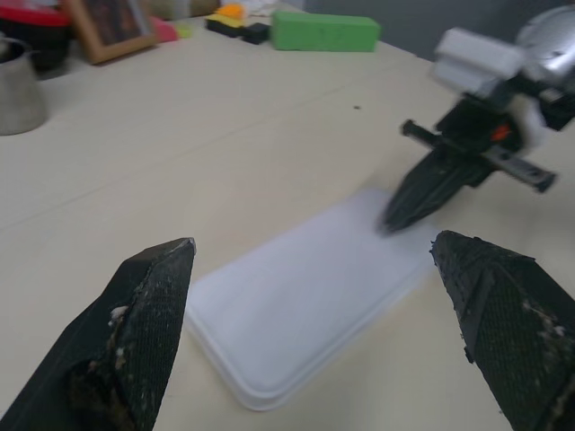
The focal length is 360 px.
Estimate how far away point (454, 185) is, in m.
0.260
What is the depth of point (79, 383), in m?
0.054
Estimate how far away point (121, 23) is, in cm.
50.7
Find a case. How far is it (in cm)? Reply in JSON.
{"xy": [305, 310], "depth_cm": 24.5}
